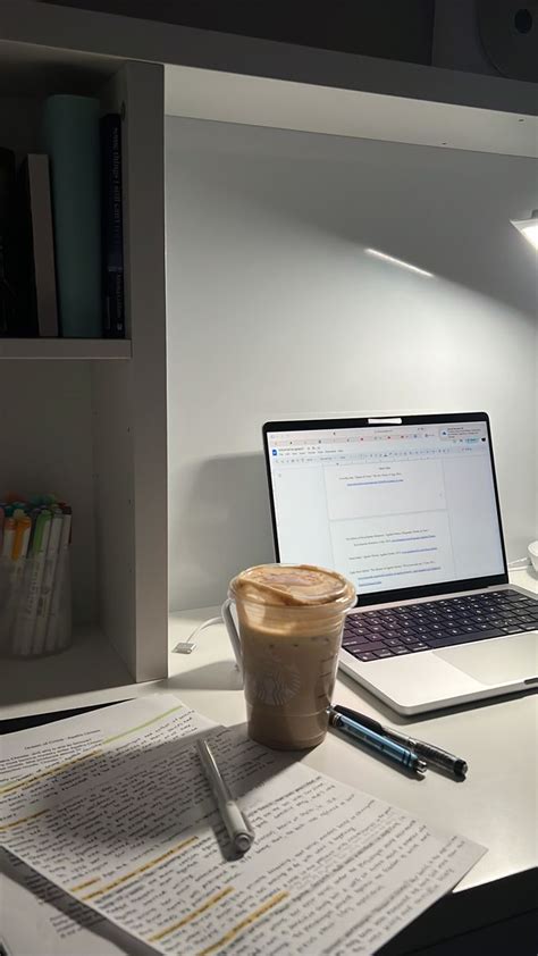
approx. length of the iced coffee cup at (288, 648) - 0.155 m.
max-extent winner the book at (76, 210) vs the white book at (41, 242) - The book.
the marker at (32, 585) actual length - 0.142 m.
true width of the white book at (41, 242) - 0.019 m.
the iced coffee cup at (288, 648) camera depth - 0.995 m.
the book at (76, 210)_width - 0.041 m.
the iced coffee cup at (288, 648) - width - 0.088 m.
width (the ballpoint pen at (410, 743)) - 0.010 m.
